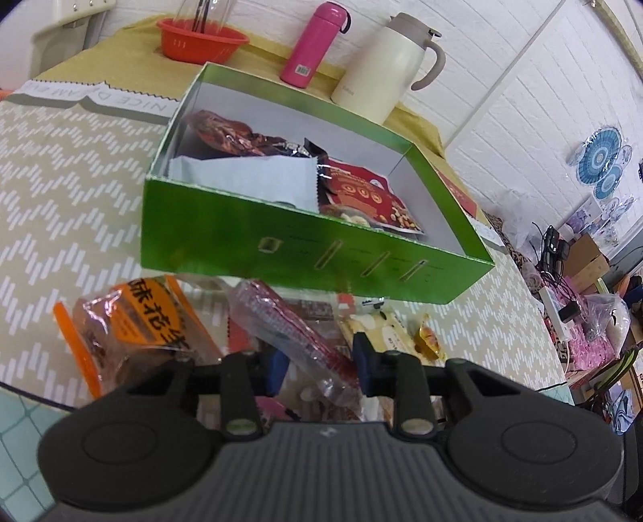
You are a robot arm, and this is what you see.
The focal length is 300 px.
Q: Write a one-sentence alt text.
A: A black gripper reaches toward packaged snacks in front of an open box on a patterned tablecloth.
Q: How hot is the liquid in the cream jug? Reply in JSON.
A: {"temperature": null, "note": "can't tell from the photo"}
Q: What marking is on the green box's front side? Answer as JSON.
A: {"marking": "short slanted lines and a small light emblem"}
Q: Between the green box seen at (305,245) and pixel (323,180), how much farther out is the latter (inches)? Tell me briefly.
A: By about 3.8 inches.
Q: checking depth order, pixel (583,210) or pixel (303,68) nearer the camera? Tell me briefly.
A: Pixel (303,68), it seems.
